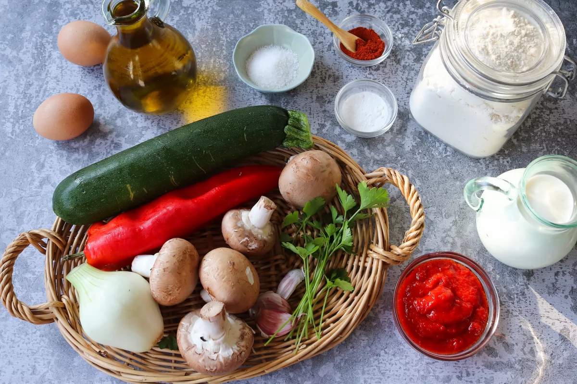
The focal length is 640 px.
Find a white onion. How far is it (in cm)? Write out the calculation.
Pixel: (116, 308)
Edges: (72, 270), (156, 342)
Size in pixels = √((156 - 72)² + (342 - 270)²) = 111 px
Physical size ≈ 9.2 cm
Depth = focal length × physical size / size in pixels = 640 × 9.2 / 111 = 53.0 cm
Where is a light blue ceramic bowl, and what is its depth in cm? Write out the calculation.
Pixel: (277, 40)
Edges: (234, 51), (314, 54)
Size in pixels = √((314 - 234)² + (54 - 51)²) = 80 px
Physical size ≈ 8.1 cm
Depth = focal length × physical size / size in pixels = 640 × 8.1 / 80 = 64.8 cm
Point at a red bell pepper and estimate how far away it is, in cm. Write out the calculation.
Pixel: (173, 216)
Edges: (64, 259), (279, 169)
Size in pixels = √((279 - 64)² + (259 - 169)²) = 233 px
Physical size ≈ 20.9 cm
Depth = focal length × physical size / size in pixels = 640 × 20.9 / 233 = 57.4 cm
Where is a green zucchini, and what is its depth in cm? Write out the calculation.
Pixel: (174, 161)
Edges: (54, 207), (303, 115)
Size in pixels = √((303 - 54)² + (207 - 115)²) = 265 px
Physical size ≈ 23.9 cm
Depth = focal length × physical size / size in pixels = 640 × 23.9 / 265 = 57.7 cm
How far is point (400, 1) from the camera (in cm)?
68.5
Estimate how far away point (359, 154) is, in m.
0.645
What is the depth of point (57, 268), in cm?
57.8
